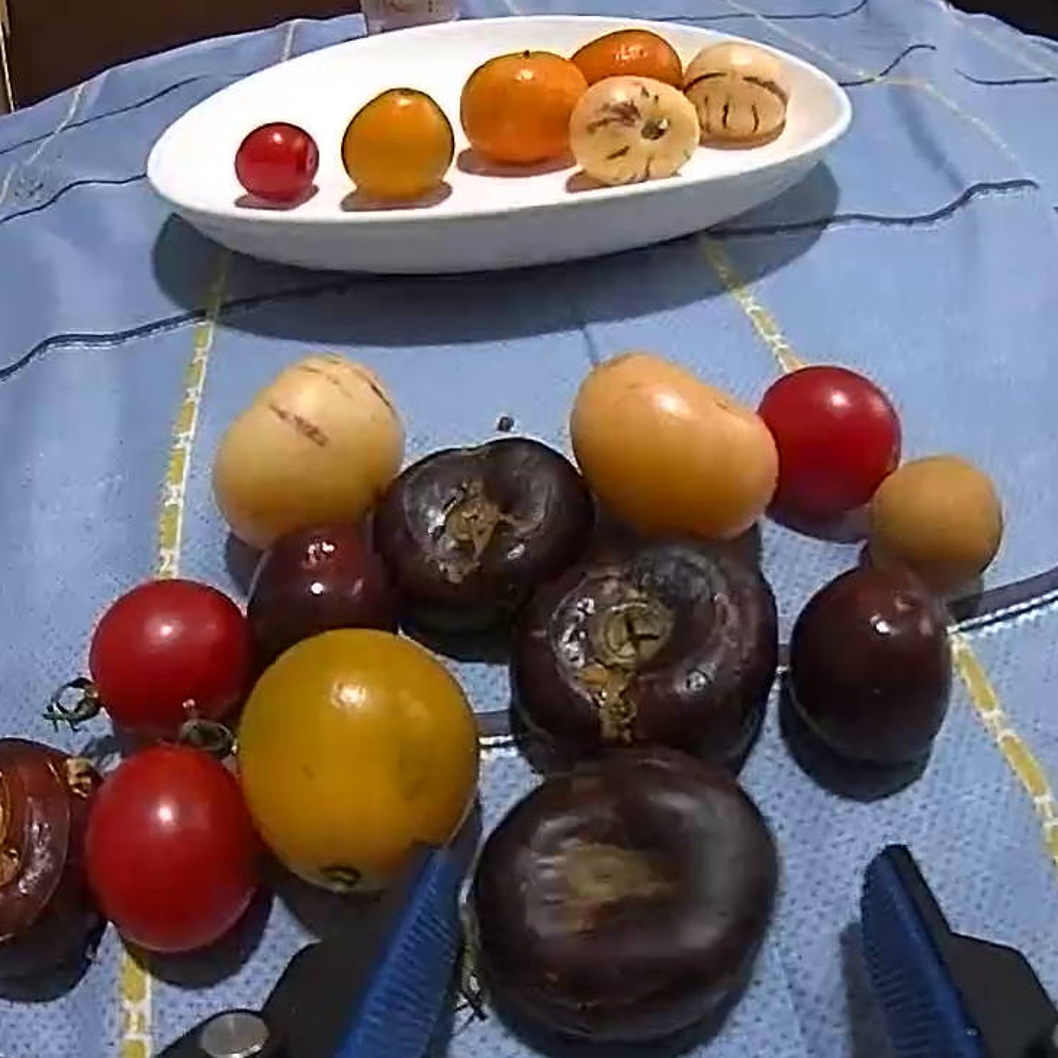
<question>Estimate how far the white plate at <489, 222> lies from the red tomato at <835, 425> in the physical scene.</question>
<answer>Approximately 4.1 in.</answer>
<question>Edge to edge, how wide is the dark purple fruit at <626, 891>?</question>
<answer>Approximately 1.6 in.</answer>
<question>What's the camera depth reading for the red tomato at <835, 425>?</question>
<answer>Approximately 6.8 in.</answer>
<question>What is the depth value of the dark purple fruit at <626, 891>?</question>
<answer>Approximately 4.5 in.</answer>
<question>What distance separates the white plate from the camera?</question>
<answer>Approximately 8.0 in.</answer>
